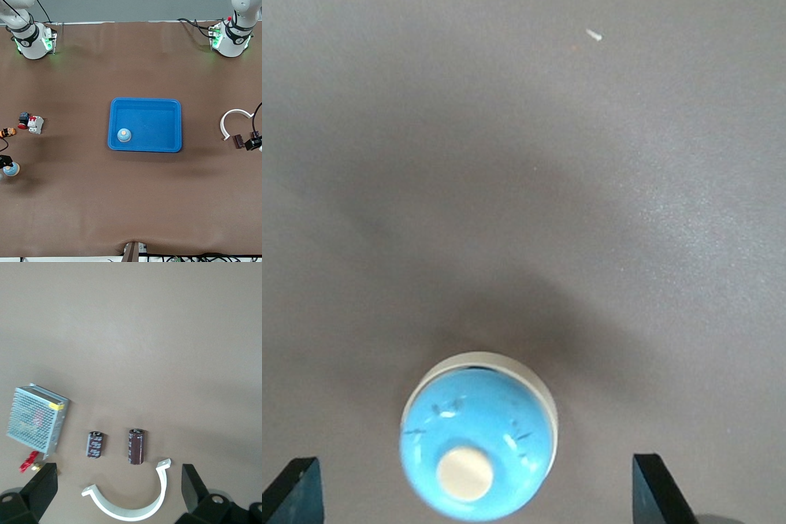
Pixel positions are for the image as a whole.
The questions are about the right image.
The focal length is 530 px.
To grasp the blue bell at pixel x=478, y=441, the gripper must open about 61 millimeters.
